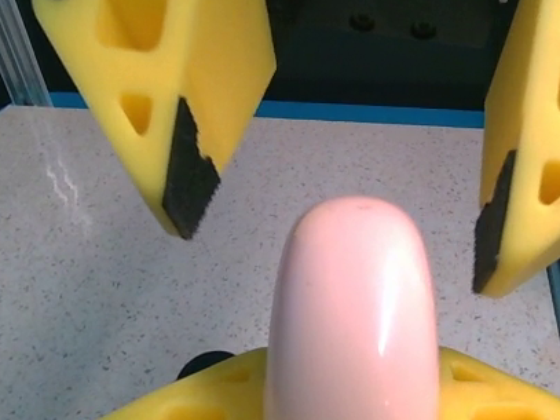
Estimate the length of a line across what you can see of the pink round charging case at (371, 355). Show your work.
Real size ≈ 1.9 cm
Opposite edges: (267, 355), (439, 355)
Size in the image = 439 - 267 = 172 px
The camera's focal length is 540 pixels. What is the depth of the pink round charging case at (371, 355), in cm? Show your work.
Depth = focal length × real size / size in the image = 540 × 1.9 / 172 = 6.0 cm
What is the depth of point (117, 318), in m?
0.419
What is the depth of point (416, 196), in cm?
54.2
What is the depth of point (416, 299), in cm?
6.1
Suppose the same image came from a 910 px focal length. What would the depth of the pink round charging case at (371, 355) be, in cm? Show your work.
Depth = focal length × real size / size in the image = 910 × 1.9 / 172 = 10.1 cm
